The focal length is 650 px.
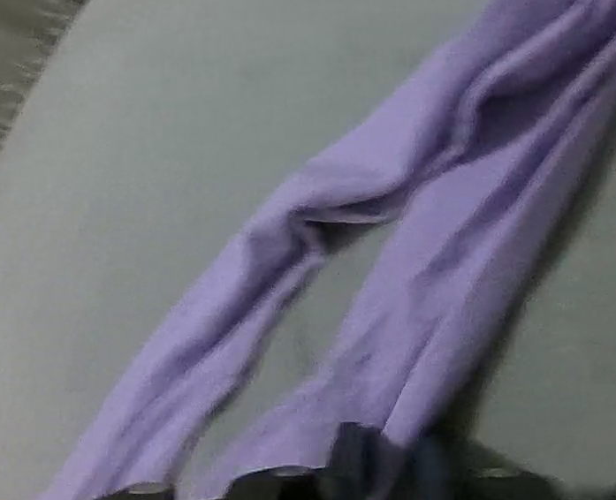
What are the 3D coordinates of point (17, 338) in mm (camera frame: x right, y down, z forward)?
(-282, 81, 585)

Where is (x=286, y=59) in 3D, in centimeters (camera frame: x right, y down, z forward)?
(-1.2, -9.6, 32.2)

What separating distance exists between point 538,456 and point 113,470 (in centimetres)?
20.8

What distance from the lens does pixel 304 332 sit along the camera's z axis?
214 mm

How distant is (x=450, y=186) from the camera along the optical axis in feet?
0.537

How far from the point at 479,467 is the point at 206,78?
1.082 ft

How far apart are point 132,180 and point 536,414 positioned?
1.223 ft

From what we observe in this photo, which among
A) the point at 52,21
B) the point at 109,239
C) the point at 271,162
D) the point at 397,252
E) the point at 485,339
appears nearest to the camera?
the point at 485,339

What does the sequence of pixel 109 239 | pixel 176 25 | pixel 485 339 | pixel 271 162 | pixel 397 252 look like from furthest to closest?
1. pixel 176 25
2. pixel 109 239
3. pixel 271 162
4. pixel 397 252
5. pixel 485 339

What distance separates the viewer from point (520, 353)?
0.141 meters

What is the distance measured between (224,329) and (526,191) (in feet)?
0.429

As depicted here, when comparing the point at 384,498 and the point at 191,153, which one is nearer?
the point at 384,498

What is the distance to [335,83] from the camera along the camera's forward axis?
0.272 m

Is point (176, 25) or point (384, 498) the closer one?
point (384, 498)

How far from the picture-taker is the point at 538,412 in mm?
136

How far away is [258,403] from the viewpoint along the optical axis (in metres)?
0.218

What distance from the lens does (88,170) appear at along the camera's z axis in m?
0.579

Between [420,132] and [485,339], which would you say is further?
[420,132]

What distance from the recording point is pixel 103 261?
0.434m

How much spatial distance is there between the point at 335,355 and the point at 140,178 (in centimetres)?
30.6

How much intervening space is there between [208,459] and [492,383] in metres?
0.126

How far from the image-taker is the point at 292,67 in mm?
313

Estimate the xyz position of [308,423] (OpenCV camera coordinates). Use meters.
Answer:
(0.000, 0.044, 0.162)
